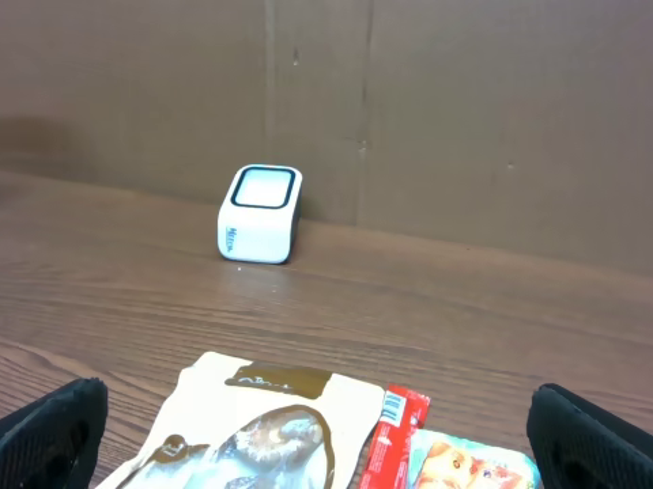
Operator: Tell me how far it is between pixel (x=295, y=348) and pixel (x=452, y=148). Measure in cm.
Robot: Approx. 33.3 cm.
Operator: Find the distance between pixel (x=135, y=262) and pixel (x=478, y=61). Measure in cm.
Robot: Approx. 47.1 cm.
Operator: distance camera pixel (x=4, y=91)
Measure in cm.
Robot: Approx. 78.9 cm.
